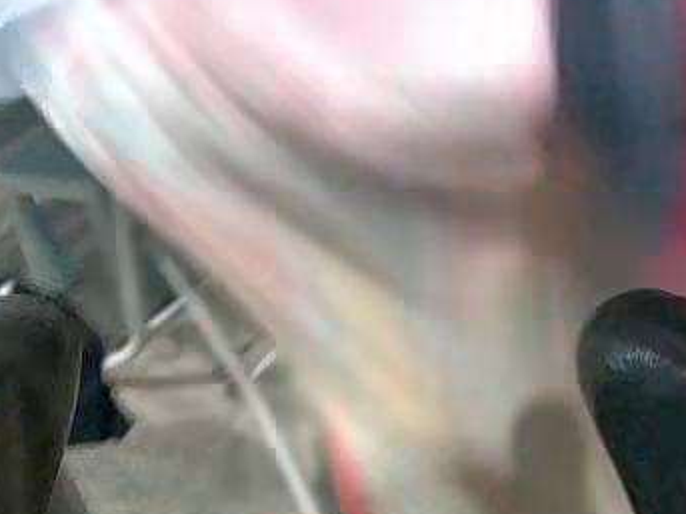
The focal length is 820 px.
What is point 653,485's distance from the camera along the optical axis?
8.6cm

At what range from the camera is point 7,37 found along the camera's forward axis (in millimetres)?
451

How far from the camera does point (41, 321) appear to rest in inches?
3.48

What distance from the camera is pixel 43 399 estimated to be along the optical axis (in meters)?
0.084

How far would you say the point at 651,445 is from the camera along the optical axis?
86mm

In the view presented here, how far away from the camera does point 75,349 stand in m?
0.097

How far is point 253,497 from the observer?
108.2 cm

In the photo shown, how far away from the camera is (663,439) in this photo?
3.31 inches

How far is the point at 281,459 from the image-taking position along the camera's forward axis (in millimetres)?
1022
